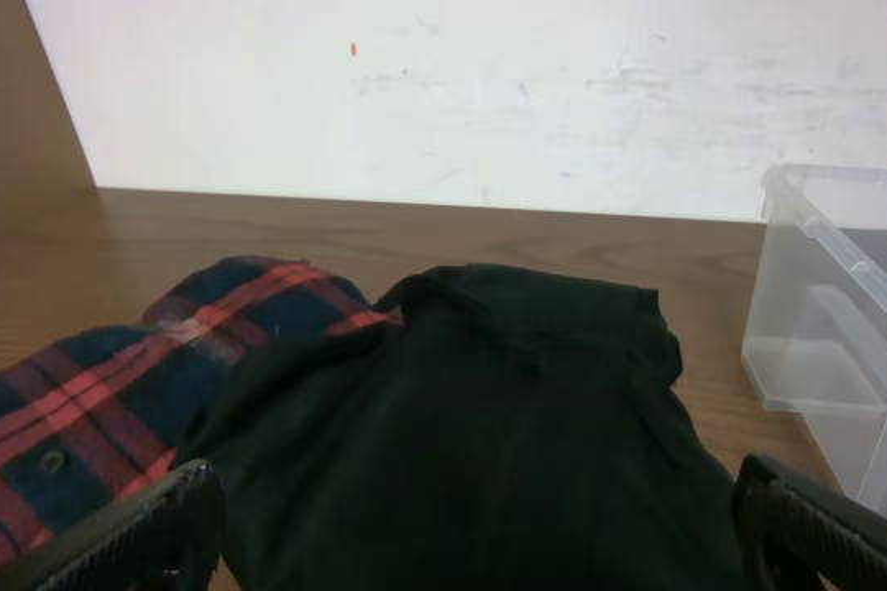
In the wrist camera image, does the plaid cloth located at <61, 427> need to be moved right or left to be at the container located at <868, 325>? Right.
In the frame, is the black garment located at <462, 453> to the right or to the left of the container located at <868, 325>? Left.
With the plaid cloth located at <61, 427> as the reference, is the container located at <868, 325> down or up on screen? Up.
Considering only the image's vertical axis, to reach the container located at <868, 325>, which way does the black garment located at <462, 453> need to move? Up.
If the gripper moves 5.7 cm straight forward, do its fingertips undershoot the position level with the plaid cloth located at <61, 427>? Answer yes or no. Yes.
